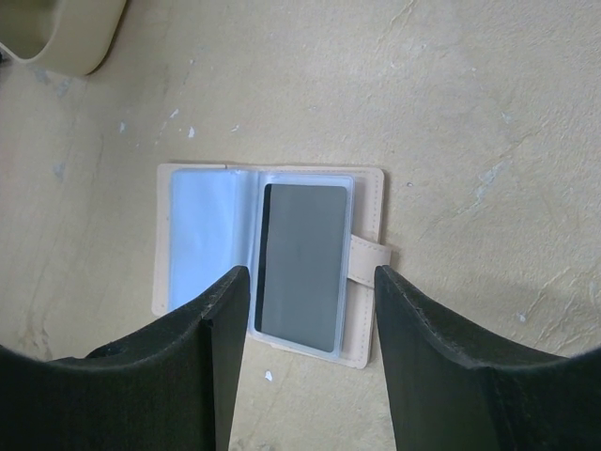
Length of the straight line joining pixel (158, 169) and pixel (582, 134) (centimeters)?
25.1 centimeters.
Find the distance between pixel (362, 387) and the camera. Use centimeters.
21.4 centimeters.
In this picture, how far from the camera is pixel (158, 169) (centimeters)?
29.0 centimeters.
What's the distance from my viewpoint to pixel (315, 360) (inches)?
9.0 inches.
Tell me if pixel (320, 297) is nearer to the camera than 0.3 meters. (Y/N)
Y.
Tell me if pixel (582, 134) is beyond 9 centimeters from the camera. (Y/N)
Y.
